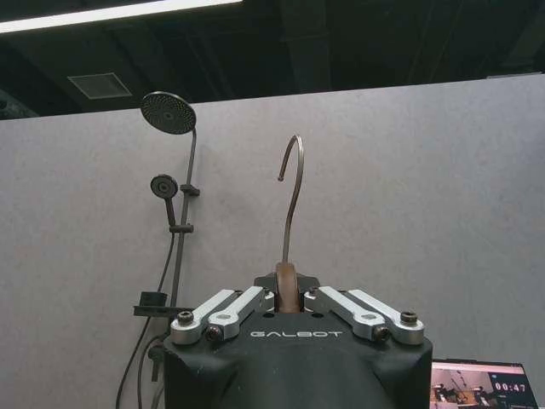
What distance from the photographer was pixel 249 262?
57.65 inches

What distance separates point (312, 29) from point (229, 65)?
1.134m

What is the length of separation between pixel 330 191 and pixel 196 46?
2869mm

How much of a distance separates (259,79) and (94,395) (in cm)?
362.5

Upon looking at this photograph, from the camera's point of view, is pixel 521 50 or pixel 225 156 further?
pixel 521 50

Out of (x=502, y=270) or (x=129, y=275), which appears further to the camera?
(x=129, y=275)

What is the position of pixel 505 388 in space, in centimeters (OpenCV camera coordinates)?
(71.5, 55.2, 99.9)

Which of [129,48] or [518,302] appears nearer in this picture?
[518,302]

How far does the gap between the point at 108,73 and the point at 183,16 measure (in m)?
1.015

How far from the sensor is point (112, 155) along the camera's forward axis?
1792 millimetres

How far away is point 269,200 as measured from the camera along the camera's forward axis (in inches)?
60.59

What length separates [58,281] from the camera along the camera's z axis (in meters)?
1.610

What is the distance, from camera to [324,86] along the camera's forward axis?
12.638 ft

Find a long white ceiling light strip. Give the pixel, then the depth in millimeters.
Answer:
(110, 14), 2786 millimeters

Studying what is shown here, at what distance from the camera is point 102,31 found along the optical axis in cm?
302.0

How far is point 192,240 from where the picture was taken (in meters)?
1.549

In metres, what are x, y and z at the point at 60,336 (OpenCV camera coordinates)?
(-0.956, 0.597, 1.518)

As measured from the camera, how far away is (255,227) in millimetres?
1510
